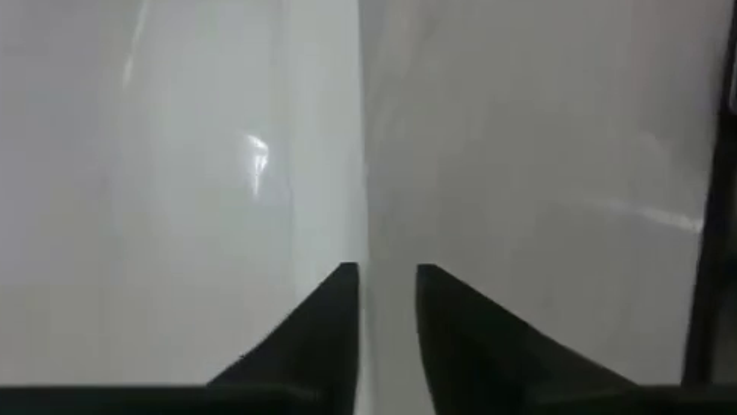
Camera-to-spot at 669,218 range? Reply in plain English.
That's 247 mm.
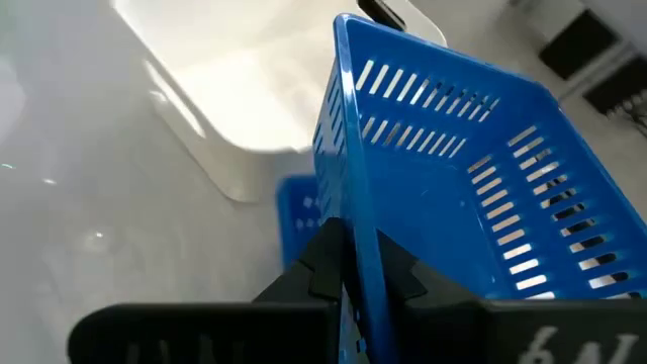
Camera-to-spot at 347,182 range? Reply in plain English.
That's 95 mm.
